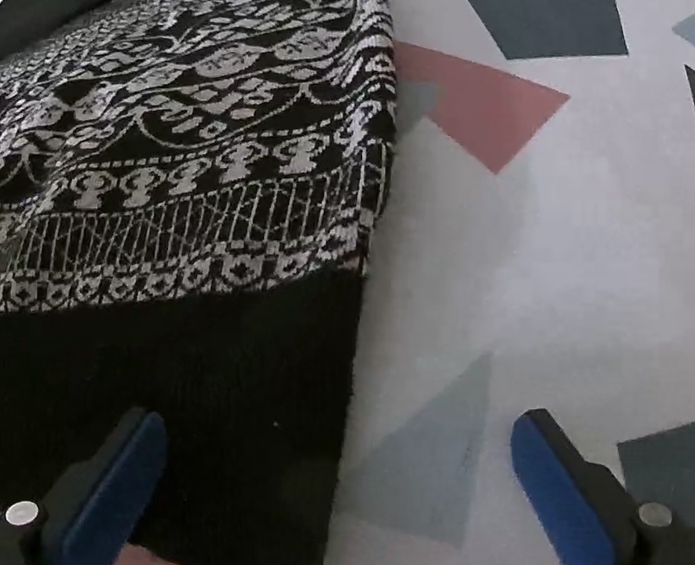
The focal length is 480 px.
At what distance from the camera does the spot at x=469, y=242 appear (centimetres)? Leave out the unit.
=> 14.6
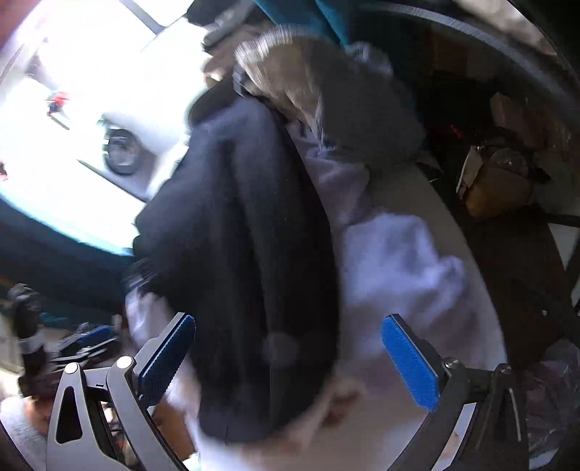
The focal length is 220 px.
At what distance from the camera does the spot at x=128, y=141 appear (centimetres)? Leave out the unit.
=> 121.9
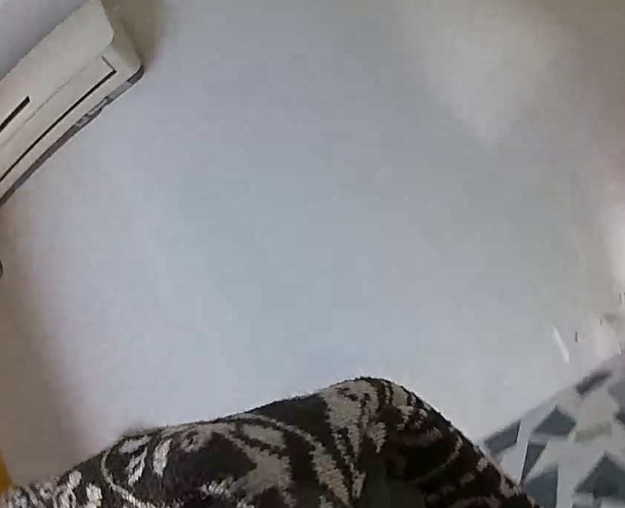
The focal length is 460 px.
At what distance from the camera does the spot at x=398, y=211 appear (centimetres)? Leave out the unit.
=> 97.6
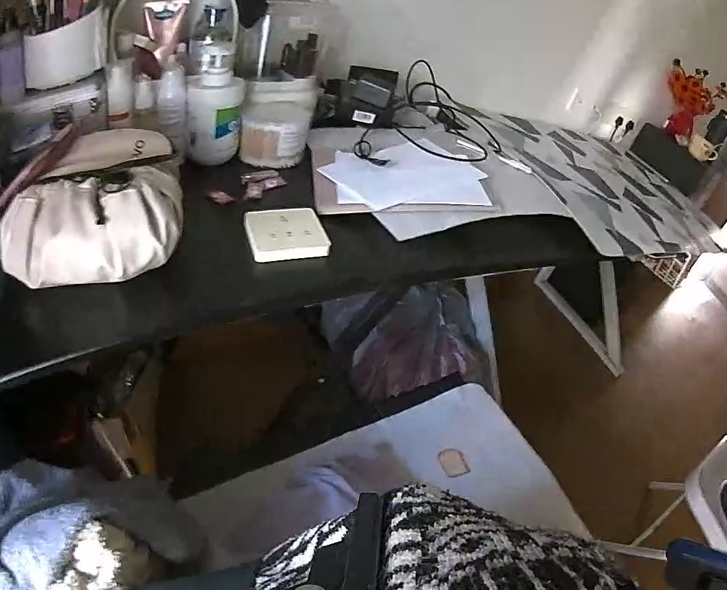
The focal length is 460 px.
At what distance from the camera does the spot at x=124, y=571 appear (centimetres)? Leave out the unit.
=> 23.1
